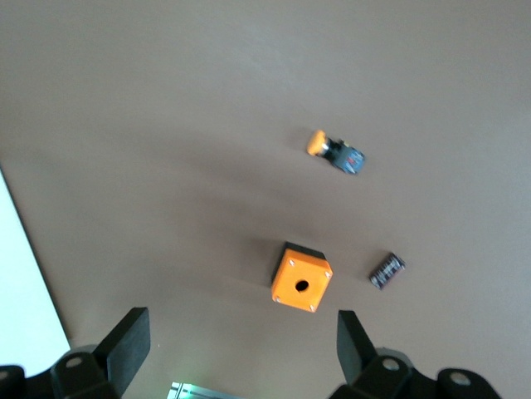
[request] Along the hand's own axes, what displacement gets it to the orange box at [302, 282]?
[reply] Right: 6.9 cm / down: 10.8 cm / forward: 33.4 cm.
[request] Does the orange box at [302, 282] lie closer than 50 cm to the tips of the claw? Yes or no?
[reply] Yes.
